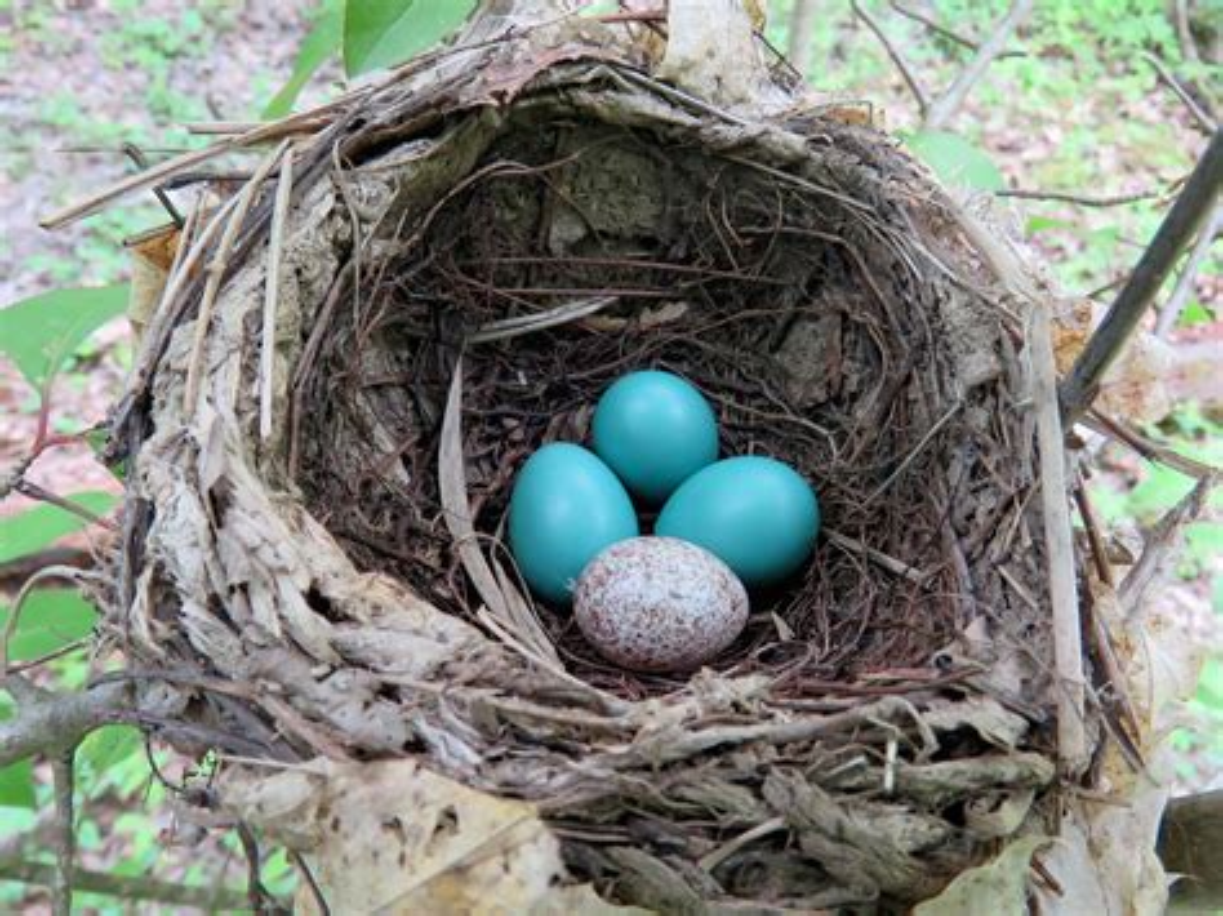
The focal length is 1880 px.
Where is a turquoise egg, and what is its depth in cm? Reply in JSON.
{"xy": [566, 517], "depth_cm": 24.6}
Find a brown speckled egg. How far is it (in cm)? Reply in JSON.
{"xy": [659, 605], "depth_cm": 23.0}
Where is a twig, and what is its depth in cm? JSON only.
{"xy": [1059, 545], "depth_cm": 19.0}
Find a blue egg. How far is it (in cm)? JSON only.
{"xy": [746, 517], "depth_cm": 24.6}
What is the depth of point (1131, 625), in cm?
19.1
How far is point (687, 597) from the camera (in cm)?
23.1
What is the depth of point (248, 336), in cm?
21.3
